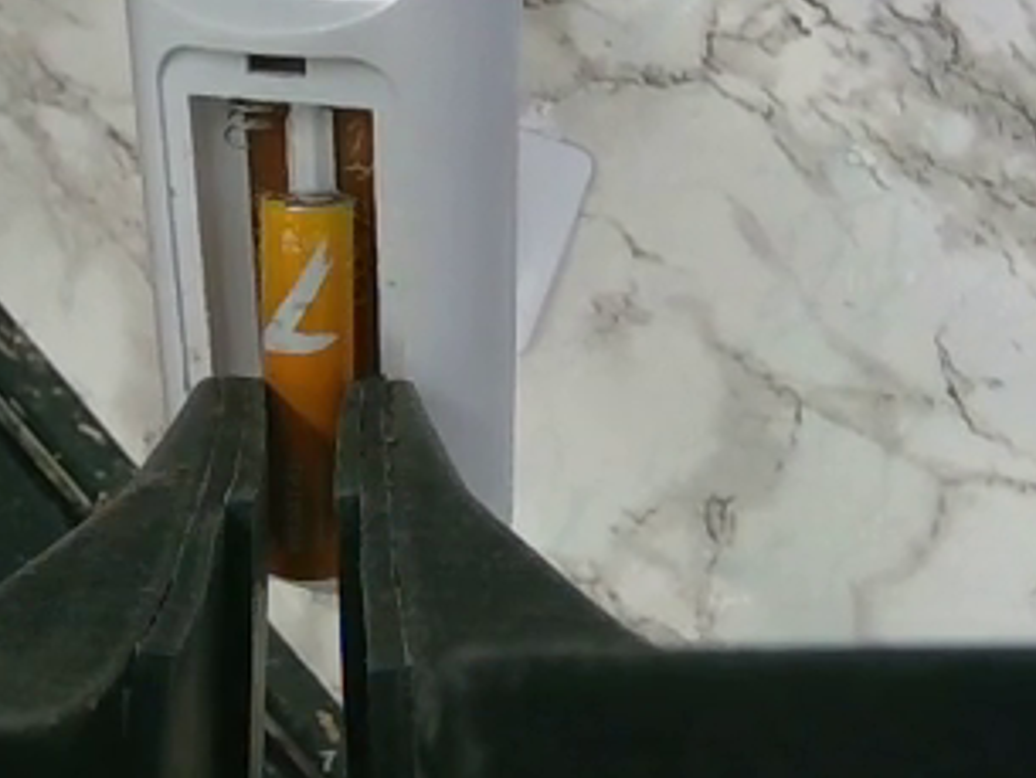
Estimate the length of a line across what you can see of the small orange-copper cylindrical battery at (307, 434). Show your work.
True size ≈ 4.3 cm
Edges: (307, 198), (307, 579)
Apparent size = 579 − 198 = 381 px
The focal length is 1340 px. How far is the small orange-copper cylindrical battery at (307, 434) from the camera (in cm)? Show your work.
Distance = focal length × true size ÷ apparent size = 1340 × 4.3 ÷ 381 = 15.1 cm
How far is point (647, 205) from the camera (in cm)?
36.0
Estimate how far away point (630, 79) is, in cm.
35.9
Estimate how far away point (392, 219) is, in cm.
14.3
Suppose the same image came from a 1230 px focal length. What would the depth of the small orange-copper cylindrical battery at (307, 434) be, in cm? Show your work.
Distance = focal length × true size ÷ apparent size = 1230 × 4.3 ÷ 381 = 13.9 cm
